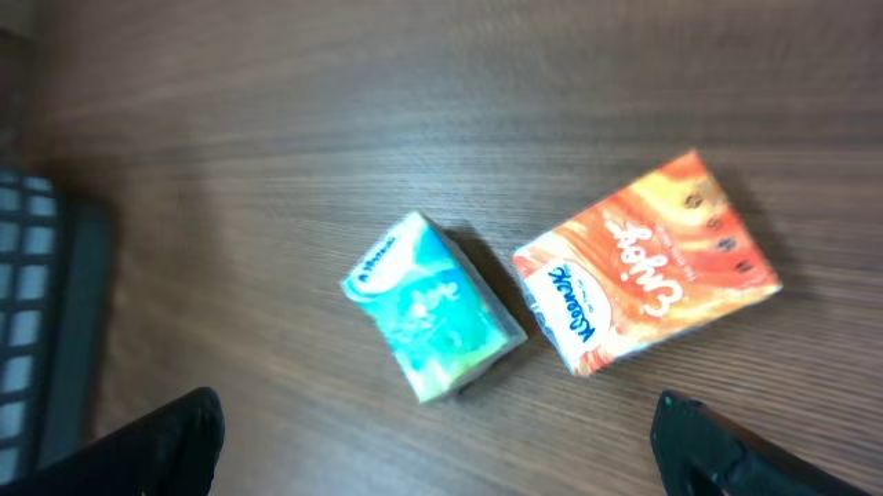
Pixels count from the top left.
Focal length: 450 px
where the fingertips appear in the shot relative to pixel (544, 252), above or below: below
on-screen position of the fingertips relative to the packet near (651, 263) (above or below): below
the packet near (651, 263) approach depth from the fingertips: 62 mm
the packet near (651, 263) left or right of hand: right
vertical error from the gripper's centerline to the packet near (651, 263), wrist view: 4 mm up
